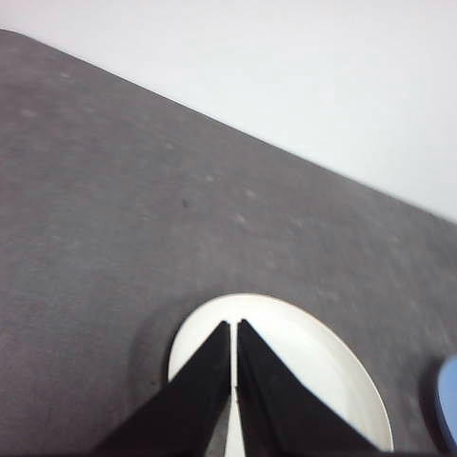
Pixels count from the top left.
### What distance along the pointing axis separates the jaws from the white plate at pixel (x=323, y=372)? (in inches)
9.1 in

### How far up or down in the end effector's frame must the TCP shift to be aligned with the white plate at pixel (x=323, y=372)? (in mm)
down 199 mm

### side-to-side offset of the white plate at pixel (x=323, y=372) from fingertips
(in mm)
right 82 mm

